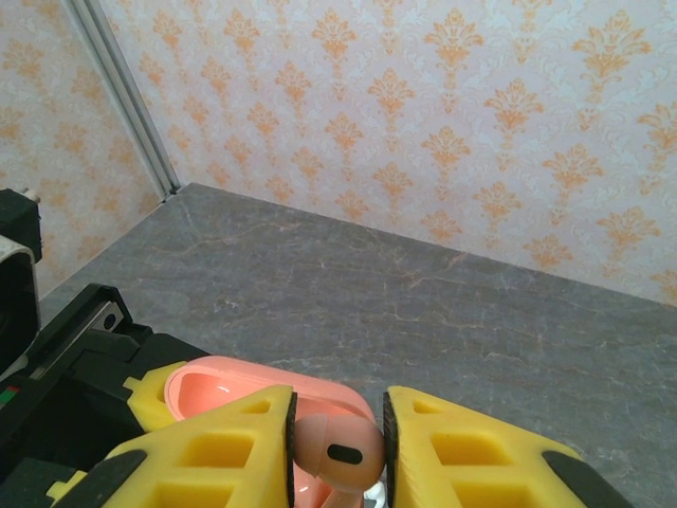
(1) Depth to the coral earbud at <336, 454>, please.
A. 0.084 m B. 0.177 m C. 0.374 m
Solution: A. 0.084 m
(2) Pixel <402, 331> is how far from the camera?
A. 0.509 m B. 0.892 m C. 1.563 m D. 2.738 m
Solution: A. 0.509 m
(3) the depth at pixel <11, 143>?
A. 0.178 m B. 0.096 m C. 0.610 m D. 0.329 m
Solution: C. 0.610 m
(4) What is the true 3D distance from the coral earbud at <336, 454> to pixel <157, 454>?
A. 0.020 m B. 0.036 m C. 0.011 m
Solution: B. 0.036 m
(5) Looking at this photo, what's the depth of pixel <308, 87>?
A. 0.074 m B. 0.144 m C. 0.550 m D. 0.282 m
Solution: C. 0.550 m
(6) Please estimate how far pixel <353, 55> lies from pixel <487, 256>.
A. 0.321 m B. 0.678 m
Solution: A. 0.321 m
(7) How far off is pixel <353, 55> from whoever took this picture?
A. 0.916 m B. 0.139 m C. 0.261 m D. 0.489 m
Solution: D. 0.489 m
